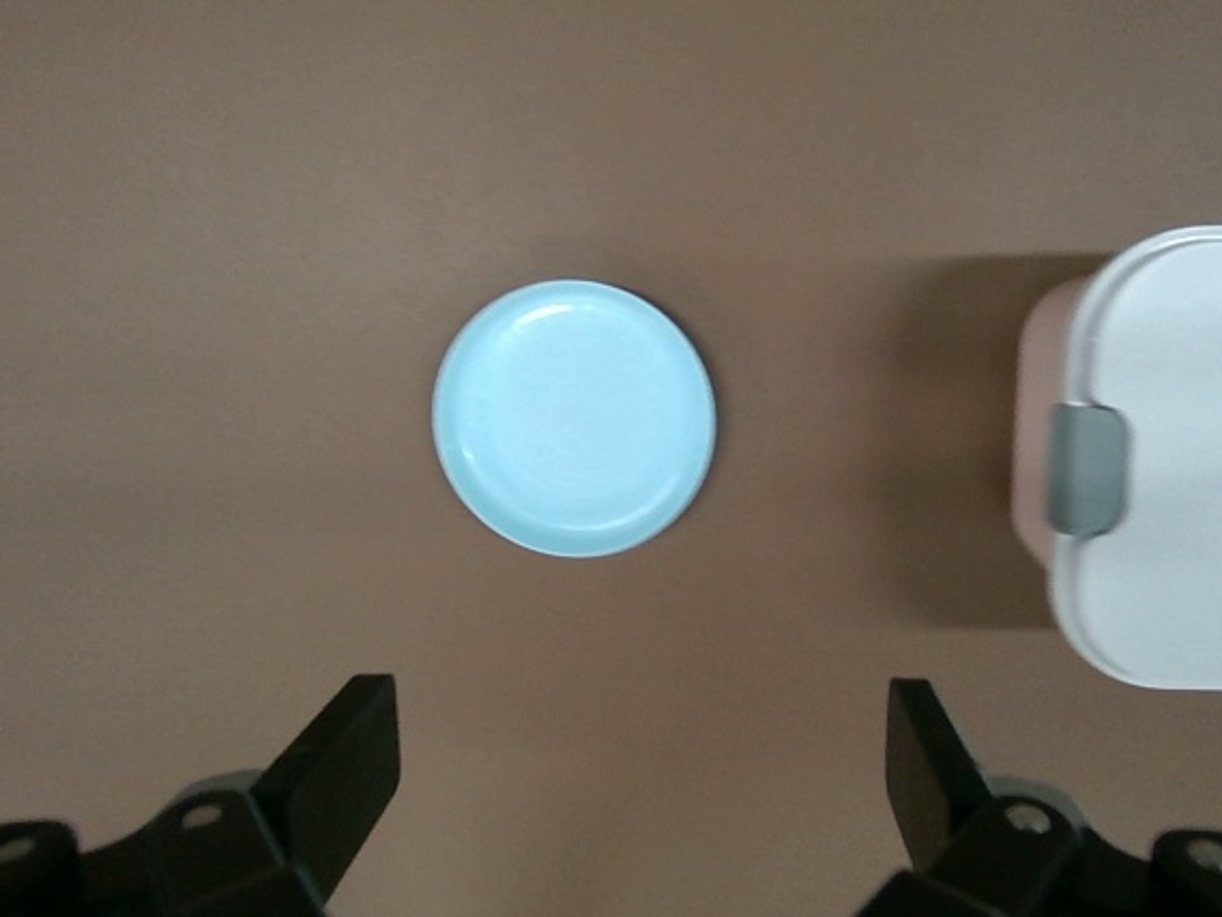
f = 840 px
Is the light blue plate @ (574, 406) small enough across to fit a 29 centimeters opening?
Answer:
Yes.
